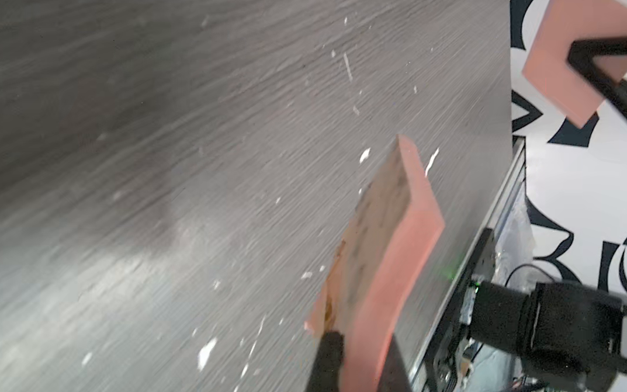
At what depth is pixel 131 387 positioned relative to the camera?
157 mm

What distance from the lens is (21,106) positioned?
0.113m

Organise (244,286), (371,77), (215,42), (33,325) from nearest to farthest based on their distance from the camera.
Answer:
(33,325)
(215,42)
(244,286)
(371,77)

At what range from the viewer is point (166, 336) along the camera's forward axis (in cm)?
16.4

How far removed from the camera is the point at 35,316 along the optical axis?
12.9 centimetres

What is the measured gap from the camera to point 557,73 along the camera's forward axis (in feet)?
0.820

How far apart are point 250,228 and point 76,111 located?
0.086 metres

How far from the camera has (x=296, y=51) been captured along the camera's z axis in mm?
188

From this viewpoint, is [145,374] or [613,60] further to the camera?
[613,60]

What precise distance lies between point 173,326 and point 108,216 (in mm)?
51

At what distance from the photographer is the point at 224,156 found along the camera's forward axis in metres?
0.168

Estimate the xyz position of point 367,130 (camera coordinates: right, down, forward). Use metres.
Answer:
(0.036, -0.041, 0.250)

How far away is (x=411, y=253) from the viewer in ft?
0.267

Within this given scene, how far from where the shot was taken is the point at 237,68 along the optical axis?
163 mm

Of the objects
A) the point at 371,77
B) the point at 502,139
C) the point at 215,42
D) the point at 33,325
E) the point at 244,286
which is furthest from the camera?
the point at 502,139

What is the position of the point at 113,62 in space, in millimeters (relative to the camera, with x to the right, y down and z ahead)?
(-63, -41, 127)

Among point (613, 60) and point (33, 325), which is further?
point (613, 60)

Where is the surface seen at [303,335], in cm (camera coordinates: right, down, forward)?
(-0.4, 7.1, 23.4)

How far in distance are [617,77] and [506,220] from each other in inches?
14.42

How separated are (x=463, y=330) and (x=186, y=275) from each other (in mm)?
357

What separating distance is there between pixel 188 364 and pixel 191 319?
0.057 feet

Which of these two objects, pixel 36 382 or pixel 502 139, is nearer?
pixel 36 382

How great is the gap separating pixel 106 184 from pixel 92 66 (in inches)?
1.39
